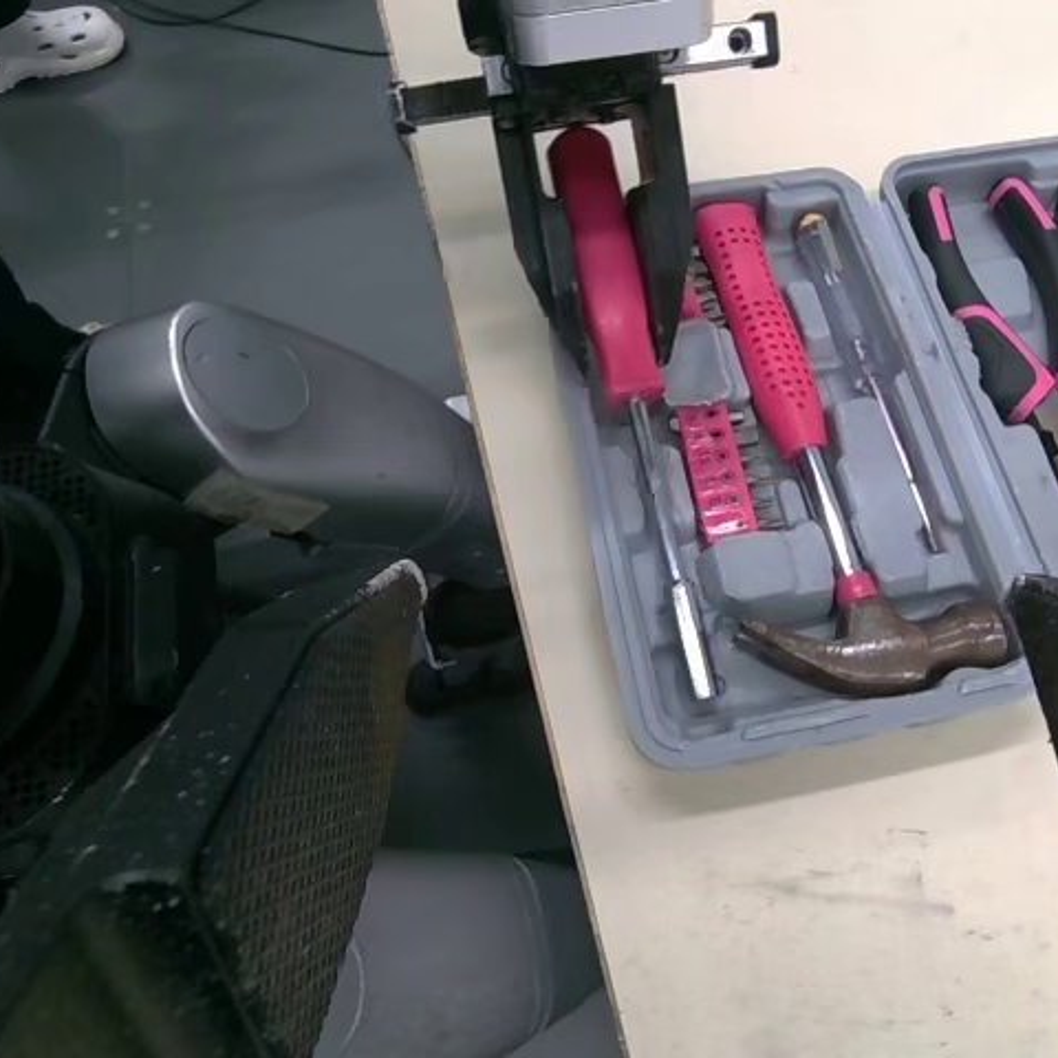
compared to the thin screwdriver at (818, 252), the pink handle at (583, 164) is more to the left in this shot.
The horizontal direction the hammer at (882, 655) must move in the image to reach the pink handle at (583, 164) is left.
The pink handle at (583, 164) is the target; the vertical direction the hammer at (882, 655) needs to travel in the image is up.
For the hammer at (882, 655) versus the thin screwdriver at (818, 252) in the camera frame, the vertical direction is down.
